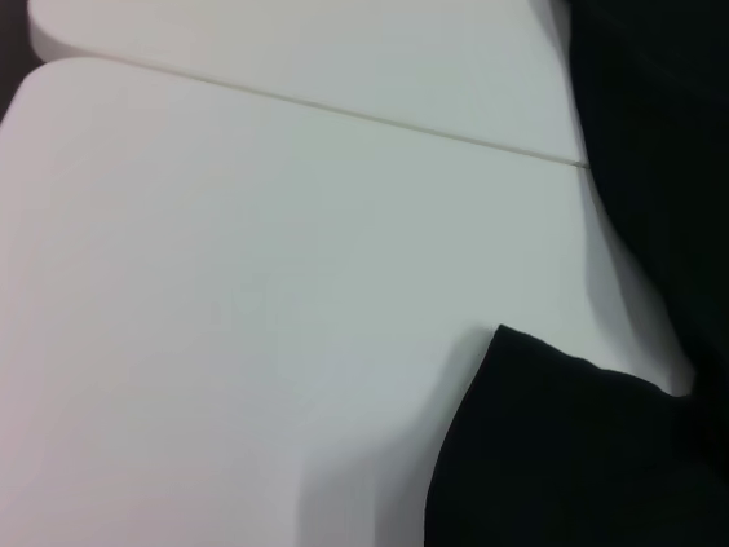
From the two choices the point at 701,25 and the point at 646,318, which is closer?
the point at 646,318

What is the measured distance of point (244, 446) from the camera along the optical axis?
0.245 metres

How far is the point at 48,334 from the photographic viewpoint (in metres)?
0.251

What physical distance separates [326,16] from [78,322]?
0.218 m

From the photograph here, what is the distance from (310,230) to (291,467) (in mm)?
101

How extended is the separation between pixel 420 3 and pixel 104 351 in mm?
274

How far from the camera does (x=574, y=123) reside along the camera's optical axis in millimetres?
402

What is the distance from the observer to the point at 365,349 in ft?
0.919

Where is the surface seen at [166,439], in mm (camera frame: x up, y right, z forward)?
(-50, -60, 240)

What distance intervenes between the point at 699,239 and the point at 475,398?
0.159 meters

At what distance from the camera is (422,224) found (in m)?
0.327

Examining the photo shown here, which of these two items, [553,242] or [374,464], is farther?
[553,242]

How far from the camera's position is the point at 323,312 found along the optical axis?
0.285 metres

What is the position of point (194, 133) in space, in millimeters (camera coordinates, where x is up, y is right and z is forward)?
(58, -70, 325)

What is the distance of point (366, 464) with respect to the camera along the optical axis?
0.252 metres

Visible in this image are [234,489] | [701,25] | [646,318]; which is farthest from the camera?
[701,25]

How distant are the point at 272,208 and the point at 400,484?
120mm

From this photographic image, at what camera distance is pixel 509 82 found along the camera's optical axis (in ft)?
1.339

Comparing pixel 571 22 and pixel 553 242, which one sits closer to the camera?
pixel 553 242

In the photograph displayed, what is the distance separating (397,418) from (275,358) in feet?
0.150

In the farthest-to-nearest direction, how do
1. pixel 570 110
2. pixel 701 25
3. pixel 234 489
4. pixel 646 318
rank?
pixel 701 25
pixel 570 110
pixel 646 318
pixel 234 489

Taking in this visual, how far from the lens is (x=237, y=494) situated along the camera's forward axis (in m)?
0.235

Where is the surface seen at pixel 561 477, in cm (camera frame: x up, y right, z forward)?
(-6.8, 6.5, 26.3)
